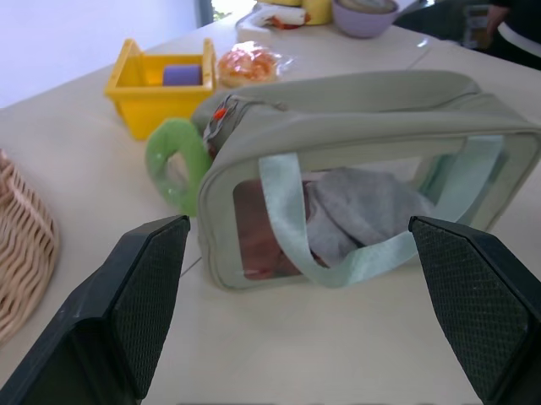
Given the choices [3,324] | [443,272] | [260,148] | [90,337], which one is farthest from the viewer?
[3,324]

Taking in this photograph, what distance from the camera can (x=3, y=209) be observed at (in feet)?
0.842

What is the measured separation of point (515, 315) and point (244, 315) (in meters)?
0.241

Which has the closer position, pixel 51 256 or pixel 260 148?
pixel 260 148

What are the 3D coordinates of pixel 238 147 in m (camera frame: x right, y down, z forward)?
(-0.019, -0.034, 0.202)

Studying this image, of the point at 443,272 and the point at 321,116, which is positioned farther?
the point at 321,116

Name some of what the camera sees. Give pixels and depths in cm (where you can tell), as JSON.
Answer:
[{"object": "green plush keychain", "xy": [173, 161]}, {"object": "mint ribbon strap", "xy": [288, 211], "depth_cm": 20.5}]

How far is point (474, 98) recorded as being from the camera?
0.245 m

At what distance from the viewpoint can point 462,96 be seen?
0.822 ft

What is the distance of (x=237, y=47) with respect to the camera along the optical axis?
0.514m

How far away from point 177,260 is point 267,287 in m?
0.211

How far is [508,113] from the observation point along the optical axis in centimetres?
22.7

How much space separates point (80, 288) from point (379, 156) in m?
0.190

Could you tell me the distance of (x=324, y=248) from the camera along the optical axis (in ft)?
0.916

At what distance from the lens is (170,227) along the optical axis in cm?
8.8

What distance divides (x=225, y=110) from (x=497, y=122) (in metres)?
0.176

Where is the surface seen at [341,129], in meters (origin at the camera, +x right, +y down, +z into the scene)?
(0.042, -0.044, 0.198)

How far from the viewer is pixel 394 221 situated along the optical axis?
28.0 centimetres
